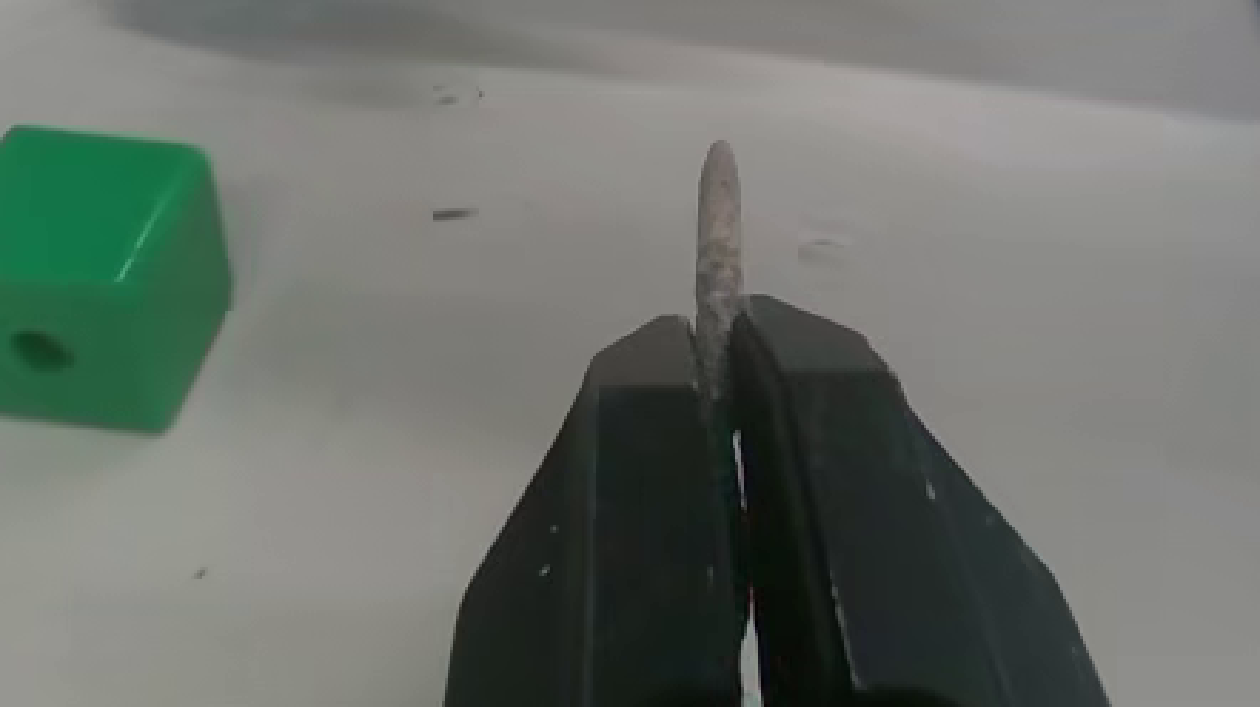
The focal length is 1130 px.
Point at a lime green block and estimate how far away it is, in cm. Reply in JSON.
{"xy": [66, 280], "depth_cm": 13.7}
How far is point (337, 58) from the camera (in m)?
0.225
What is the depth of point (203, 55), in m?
0.223
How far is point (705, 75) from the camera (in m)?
0.229
